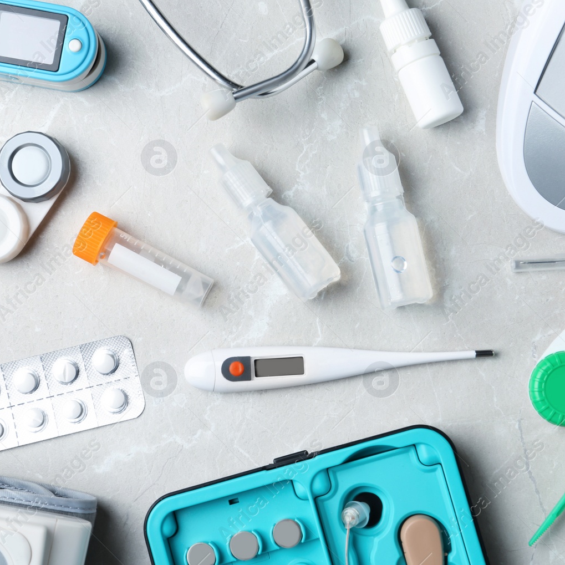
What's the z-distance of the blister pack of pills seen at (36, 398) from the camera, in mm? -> Around 310 mm
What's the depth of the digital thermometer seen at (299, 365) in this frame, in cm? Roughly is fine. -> Around 30 cm
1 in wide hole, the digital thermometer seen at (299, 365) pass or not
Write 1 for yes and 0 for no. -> 1
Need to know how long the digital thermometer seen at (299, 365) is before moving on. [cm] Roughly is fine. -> Around 13 cm
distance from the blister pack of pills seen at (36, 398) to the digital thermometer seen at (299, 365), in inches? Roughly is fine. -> Around 4 in
